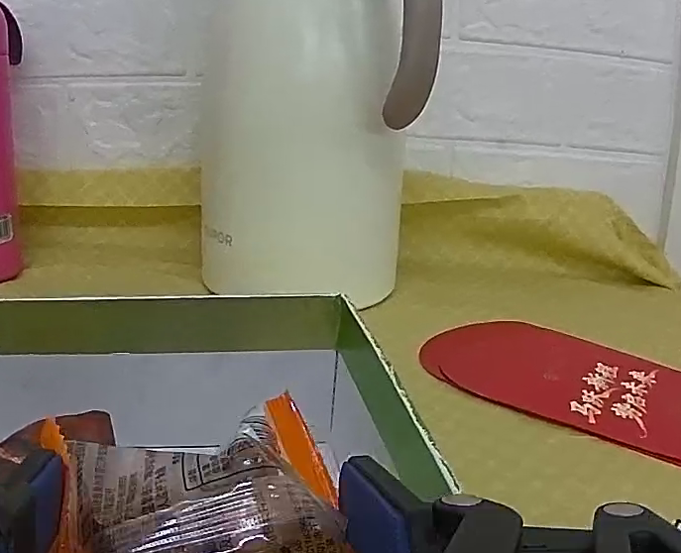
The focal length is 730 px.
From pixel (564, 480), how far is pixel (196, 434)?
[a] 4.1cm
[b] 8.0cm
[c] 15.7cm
[c]
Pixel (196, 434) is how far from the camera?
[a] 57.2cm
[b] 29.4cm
[b]
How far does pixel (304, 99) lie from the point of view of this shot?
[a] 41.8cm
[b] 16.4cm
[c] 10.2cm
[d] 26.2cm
[a]
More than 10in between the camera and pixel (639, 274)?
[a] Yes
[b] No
[a]
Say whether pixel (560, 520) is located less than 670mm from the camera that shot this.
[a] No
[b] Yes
[b]
